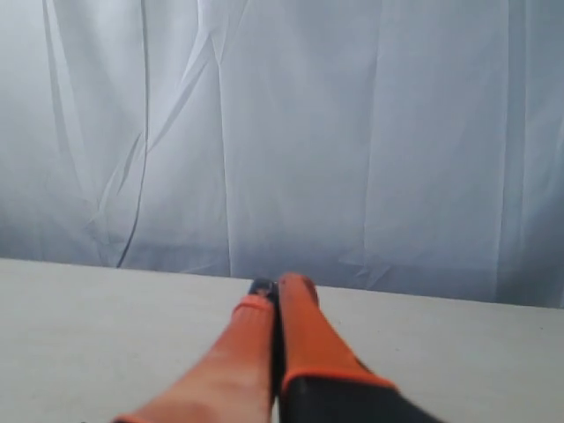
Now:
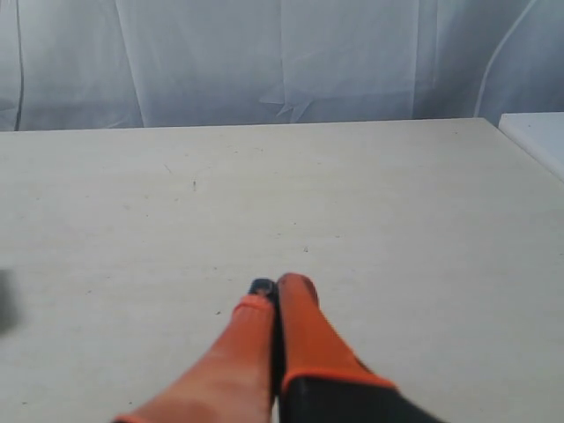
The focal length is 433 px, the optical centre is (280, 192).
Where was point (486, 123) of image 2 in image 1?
out of view
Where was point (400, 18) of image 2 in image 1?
[484, 205]
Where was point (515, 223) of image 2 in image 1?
out of view
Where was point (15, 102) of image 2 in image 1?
[126, 238]
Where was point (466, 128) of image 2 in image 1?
[553, 325]
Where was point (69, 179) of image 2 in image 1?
[161, 334]
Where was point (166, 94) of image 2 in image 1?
[255, 245]
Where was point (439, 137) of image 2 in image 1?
[523, 333]
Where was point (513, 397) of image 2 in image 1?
out of view
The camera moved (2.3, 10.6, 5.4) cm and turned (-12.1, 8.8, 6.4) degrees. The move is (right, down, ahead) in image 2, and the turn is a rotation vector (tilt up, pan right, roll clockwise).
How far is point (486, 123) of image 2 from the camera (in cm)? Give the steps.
Match in image 1: out of view, so can't triangulate
Estimated depth: about 65.9 cm
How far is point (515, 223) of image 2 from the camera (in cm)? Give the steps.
Match in image 1: out of view, so can't triangulate
Estimated depth: about 44.4 cm
